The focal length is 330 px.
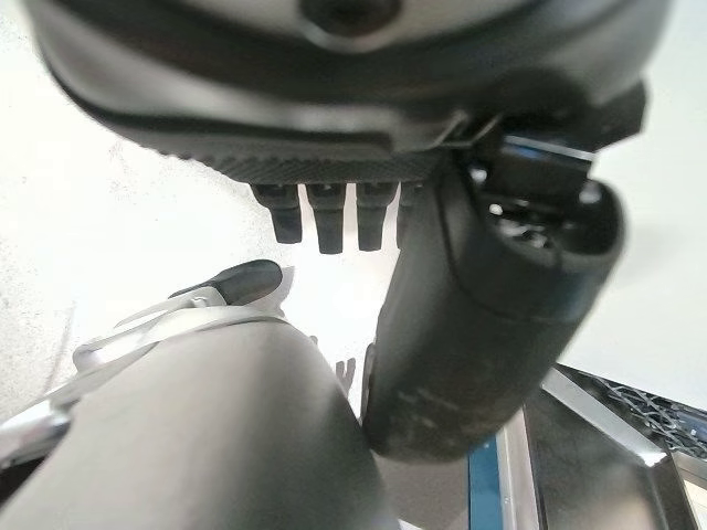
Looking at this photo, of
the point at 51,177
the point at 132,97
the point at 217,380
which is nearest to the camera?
the point at 132,97

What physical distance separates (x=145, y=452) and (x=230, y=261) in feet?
2.010

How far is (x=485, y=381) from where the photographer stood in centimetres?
6.5

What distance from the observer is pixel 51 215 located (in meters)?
0.548

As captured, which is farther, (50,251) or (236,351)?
(50,251)

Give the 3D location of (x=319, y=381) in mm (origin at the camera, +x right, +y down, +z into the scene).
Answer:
(-13, 29, 93)

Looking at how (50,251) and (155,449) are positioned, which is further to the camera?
(50,251)

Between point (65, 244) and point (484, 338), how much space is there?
729 millimetres

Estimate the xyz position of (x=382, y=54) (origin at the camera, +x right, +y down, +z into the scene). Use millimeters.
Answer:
(2, -32, 48)

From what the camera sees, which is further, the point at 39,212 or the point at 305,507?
the point at 39,212

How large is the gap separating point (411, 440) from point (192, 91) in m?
0.087

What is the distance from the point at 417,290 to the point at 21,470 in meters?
0.096

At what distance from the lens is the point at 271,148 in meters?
0.067

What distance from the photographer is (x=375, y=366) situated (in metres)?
0.084

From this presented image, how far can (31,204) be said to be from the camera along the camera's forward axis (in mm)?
539

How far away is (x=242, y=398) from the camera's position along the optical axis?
8.8 centimetres

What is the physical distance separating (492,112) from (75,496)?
0.342 ft

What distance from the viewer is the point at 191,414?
8.5cm

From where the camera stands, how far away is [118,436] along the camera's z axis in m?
0.079

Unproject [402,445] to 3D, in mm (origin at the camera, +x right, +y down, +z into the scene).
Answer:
(9, 44, 87)

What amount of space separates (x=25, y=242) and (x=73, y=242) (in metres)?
0.067

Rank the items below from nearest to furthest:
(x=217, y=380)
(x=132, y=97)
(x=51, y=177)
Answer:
(x=132, y=97) < (x=217, y=380) < (x=51, y=177)

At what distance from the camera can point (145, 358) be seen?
0.096 meters
